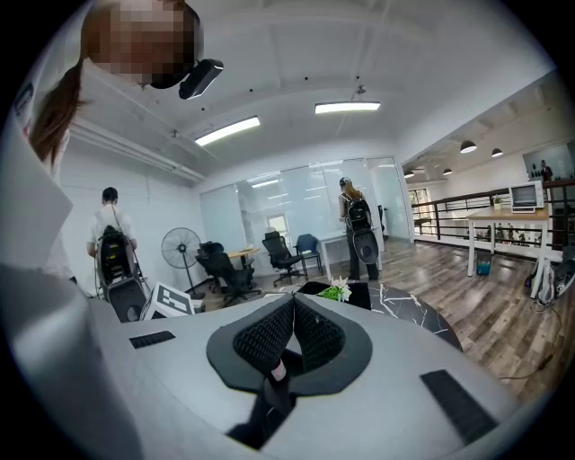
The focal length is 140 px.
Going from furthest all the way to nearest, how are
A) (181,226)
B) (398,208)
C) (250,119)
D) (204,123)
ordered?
(398,208) → (181,226) → (204,123) → (250,119)

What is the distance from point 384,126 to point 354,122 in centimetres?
92.0

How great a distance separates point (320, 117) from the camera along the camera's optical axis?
9.285 feet

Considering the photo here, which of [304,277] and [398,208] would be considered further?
[398,208]

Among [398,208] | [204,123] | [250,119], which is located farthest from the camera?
[398,208]

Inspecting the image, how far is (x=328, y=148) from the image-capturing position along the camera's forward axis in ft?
9.718

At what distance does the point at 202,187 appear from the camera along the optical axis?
3.143 m

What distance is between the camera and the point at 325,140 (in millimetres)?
2954

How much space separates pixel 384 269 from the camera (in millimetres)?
2033

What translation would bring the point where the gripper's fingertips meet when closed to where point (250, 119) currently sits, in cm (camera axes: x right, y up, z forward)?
(-71.0, 179.3, 166.1)

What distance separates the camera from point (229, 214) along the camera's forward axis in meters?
3.154

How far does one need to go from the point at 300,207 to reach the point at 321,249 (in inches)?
40.80

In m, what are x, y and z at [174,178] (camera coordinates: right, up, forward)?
(-2.902, 1.218, 2.527)

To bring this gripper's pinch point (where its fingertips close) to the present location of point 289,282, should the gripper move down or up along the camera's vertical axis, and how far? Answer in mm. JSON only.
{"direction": "down", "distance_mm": 948}

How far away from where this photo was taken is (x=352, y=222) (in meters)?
1.699

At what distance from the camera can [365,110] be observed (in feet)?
8.154

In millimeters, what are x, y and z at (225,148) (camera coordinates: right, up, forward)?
(-1859, 2129, 3063)

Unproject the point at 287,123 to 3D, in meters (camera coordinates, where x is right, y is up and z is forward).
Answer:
(-0.182, 2.659, 2.920)

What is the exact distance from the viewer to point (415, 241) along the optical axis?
2871mm

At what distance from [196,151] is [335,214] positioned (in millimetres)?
3686

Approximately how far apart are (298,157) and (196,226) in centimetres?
307.3

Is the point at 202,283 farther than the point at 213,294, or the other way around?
the point at 202,283

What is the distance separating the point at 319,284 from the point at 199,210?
3799mm

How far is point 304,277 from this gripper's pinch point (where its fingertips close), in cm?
263.1

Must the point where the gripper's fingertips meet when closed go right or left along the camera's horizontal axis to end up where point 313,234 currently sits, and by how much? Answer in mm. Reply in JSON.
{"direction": "right", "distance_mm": 417}

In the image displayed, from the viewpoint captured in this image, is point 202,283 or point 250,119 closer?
point 250,119

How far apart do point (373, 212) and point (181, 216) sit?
4.505m
